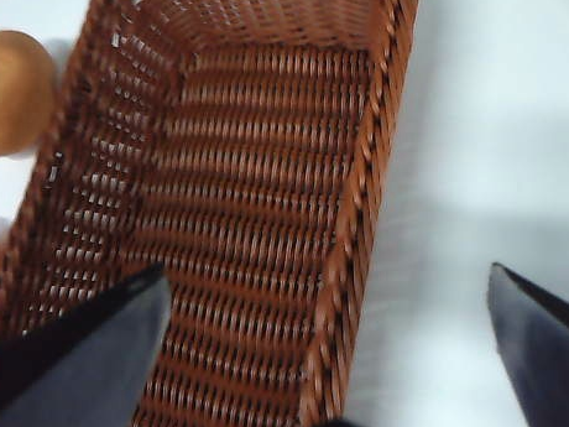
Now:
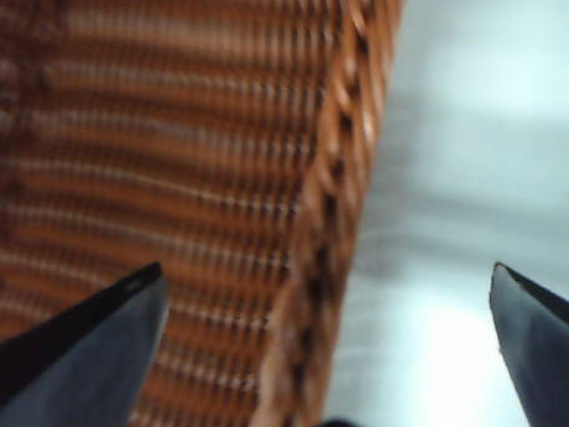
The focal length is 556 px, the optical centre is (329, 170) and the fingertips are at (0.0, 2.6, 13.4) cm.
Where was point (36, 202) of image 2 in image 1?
[150, 214]
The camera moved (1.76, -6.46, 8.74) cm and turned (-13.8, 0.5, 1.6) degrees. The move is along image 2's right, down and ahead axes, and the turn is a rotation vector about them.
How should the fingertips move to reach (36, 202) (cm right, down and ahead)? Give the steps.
In image 1: (150, 214)
Lens distortion: small
Without the rotation = (150, 214) rotated by (13.8, -0.5, -1.6) degrees = (142, 84)
Disparity in y = 84 - 202 = -118 px
Pixels from centre = 84 - 170 = -86 px
Depth = (focal length * move down - pixels from centre * move ahead) / disparity = (556 * (-6.46) - (-86) * 8.74) / (-118) = (-3591.76 - (-751.64)) / (-118) = -2840.12 / (-118) = 24.1 cm
Right of the camera = (x - centre x) * depth / focal length = (36 - 329) * 24.1 / 556 = -12.7 cm
Down from the camera = (y - centre y) * depth / focal length = (202 - 170) * 24.1 / 556 = 1.4 cm
Offset = (right, down, depth) - fingertips = (-12.7, 1.4, 24.1) - (0.0, 2.6, 13.4) = (-12.7, -1.2, 10.7) cm
If I closed now, would that point be between the fingertips? no
